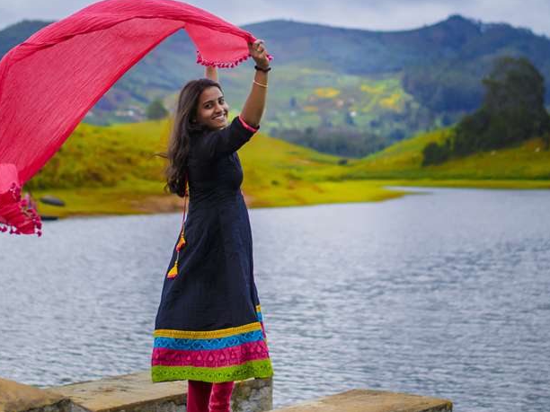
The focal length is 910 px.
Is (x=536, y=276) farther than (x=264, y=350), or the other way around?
(x=536, y=276)

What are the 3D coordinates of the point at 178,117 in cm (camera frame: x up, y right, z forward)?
(68, -74, 698)

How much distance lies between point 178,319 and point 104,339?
14.5 meters

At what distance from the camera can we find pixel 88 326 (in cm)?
2274

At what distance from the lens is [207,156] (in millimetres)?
6815

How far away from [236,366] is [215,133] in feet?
5.72

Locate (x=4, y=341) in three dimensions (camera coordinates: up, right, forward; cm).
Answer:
(-297, -592, 2060)

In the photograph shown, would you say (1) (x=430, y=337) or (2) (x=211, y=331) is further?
(1) (x=430, y=337)

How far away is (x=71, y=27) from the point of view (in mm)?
6652

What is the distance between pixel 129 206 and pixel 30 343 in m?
50.4

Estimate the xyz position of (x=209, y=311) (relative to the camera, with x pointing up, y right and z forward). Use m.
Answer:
(-0.78, -0.48, 6.87)

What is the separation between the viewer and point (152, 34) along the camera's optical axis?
710cm

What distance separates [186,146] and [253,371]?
176 centimetres

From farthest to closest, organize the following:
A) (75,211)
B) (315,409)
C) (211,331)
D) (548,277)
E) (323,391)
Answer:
(75,211) > (548,277) > (323,391) > (315,409) > (211,331)

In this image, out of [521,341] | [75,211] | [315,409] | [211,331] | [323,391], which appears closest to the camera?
[211,331]

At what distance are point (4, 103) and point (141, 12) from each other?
122 cm

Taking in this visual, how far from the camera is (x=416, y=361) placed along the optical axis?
1850 centimetres

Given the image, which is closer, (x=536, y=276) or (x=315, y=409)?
(x=315, y=409)

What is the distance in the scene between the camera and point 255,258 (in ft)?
128

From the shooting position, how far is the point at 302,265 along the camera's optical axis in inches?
1425

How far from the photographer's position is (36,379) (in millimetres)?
16811

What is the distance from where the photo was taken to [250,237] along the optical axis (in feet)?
22.8

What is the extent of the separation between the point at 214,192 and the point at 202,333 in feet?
3.47
